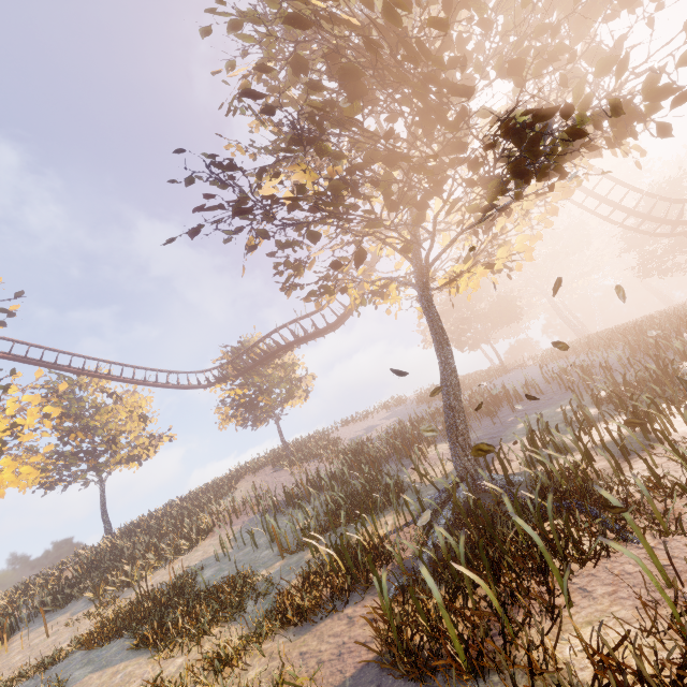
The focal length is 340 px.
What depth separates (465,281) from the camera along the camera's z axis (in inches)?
495

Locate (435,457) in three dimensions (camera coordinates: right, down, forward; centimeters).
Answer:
(368, 458, 1377)

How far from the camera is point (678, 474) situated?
5.77 metres

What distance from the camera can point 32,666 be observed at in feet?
30.7

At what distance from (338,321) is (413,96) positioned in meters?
18.3

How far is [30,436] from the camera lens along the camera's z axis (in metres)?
17.9

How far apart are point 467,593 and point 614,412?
8.63 m

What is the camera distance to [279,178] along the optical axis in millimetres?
7508

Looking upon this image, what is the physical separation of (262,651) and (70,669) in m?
7.22

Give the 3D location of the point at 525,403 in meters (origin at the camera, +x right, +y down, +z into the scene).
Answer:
(8.59, 2.81, 16.22)

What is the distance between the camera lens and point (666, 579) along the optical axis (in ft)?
12.0

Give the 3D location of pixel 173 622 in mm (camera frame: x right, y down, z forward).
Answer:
(-4144, 6785, 8367)

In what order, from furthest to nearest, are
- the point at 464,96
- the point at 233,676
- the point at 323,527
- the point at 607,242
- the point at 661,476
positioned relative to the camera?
the point at 607,242 > the point at 323,527 > the point at 661,476 > the point at 233,676 > the point at 464,96

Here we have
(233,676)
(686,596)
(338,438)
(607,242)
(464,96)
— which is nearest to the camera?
(686,596)

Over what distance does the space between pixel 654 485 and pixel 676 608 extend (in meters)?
2.74

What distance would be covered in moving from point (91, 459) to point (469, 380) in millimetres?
31969

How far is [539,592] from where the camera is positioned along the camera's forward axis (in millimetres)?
4059

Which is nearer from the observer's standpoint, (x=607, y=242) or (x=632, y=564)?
(x=632, y=564)

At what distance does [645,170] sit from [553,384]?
52.7 metres

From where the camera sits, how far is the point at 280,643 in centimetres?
579

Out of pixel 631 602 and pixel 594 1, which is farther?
pixel 594 1

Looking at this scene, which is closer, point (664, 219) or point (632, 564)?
point (632, 564)

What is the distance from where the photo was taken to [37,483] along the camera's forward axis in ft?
84.3
